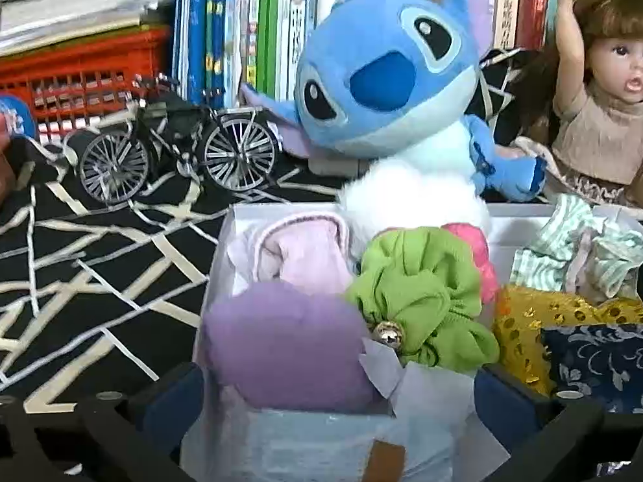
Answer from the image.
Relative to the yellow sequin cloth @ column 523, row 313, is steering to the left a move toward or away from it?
away from

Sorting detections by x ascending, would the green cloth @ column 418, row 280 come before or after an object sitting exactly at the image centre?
after

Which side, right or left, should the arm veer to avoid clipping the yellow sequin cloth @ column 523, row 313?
left

